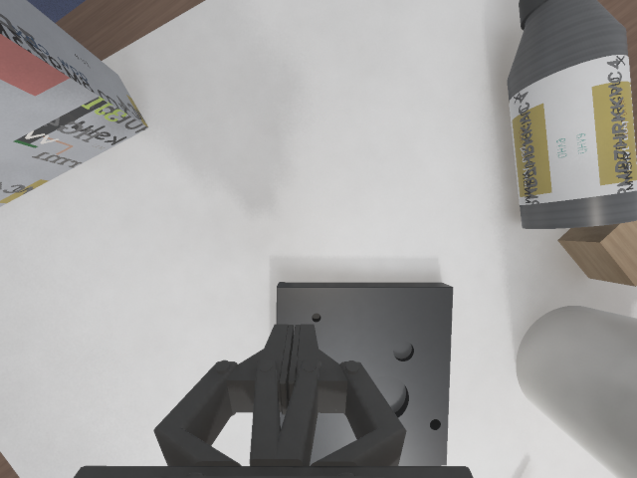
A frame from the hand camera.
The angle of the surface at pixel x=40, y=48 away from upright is 0°.
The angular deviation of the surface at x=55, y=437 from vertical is 90°.
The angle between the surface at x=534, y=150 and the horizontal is 81°.
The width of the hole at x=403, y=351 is 1.3cm.
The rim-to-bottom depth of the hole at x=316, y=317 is 0.6cm.
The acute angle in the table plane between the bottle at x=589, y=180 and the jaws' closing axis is 81°.
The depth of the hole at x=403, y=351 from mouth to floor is 0.3cm.
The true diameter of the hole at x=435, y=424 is 0.7cm.
